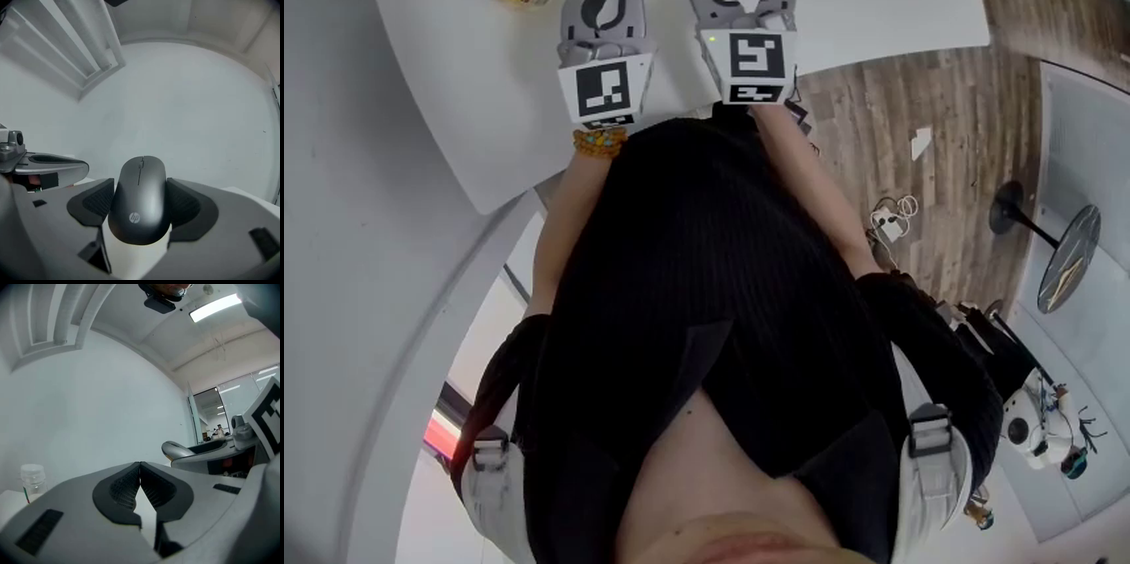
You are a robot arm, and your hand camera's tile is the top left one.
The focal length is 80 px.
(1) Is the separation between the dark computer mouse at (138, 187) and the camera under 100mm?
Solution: yep
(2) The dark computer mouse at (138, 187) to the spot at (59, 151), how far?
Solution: I'd say 978mm.
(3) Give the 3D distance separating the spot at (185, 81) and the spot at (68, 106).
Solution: They're about 1241mm apart.
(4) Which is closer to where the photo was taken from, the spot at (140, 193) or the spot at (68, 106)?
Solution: The spot at (140, 193), I think.
